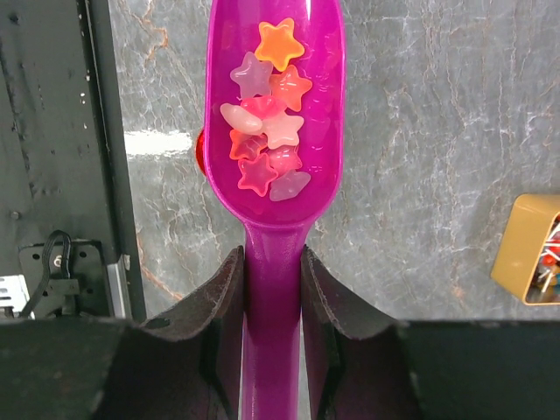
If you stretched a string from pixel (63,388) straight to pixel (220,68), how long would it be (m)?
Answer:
0.125 m or so.
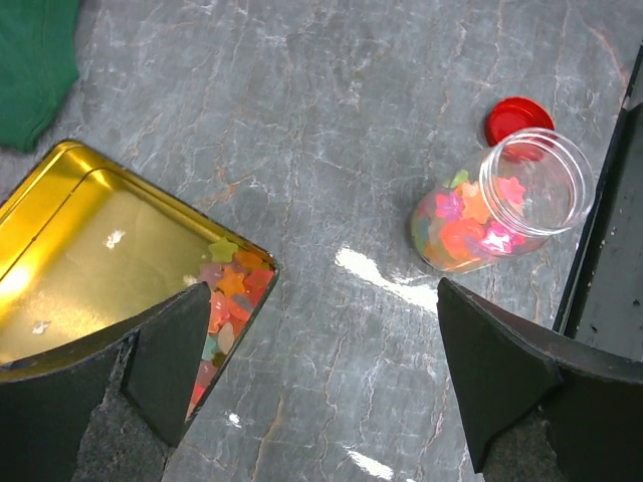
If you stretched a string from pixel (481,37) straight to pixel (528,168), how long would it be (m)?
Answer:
0.216 m or so.
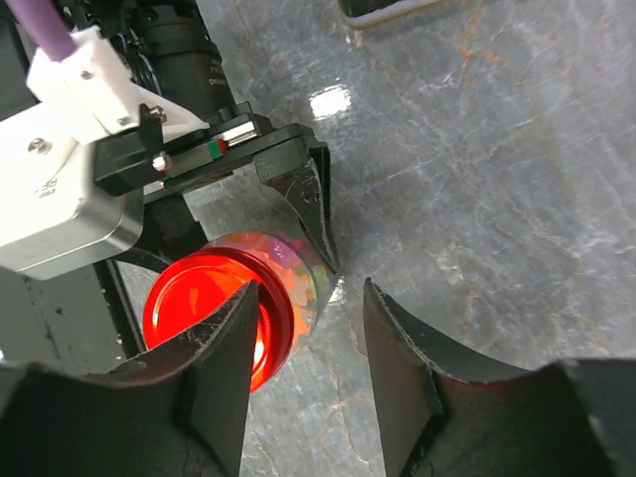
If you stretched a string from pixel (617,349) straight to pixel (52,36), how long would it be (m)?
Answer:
0.333 m or so.
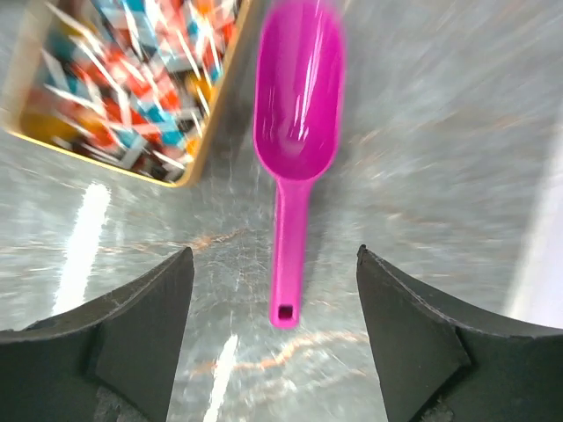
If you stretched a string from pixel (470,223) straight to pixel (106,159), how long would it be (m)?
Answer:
0.297 m or so.
